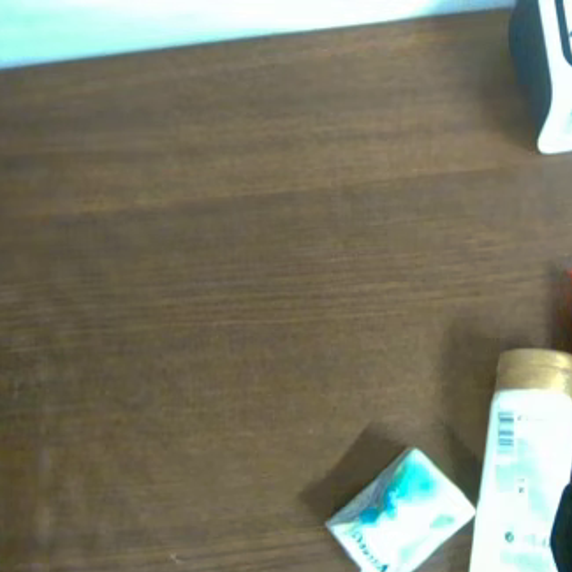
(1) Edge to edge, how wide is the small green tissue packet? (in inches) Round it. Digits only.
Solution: 3
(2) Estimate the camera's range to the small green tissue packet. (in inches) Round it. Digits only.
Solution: 13
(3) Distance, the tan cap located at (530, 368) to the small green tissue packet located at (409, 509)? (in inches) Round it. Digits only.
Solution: 4
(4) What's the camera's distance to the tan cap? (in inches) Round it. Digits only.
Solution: 14
